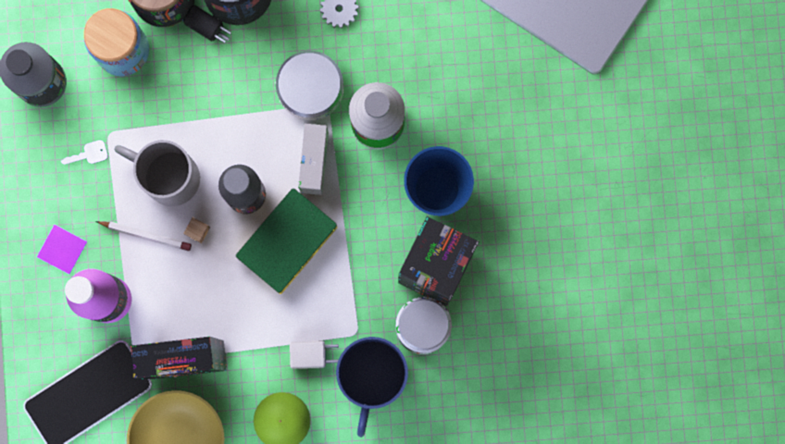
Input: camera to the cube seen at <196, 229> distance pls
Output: 7.9 ft.
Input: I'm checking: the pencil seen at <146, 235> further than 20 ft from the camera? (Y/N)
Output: N.
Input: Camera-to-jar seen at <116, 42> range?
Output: 7.6 ft.
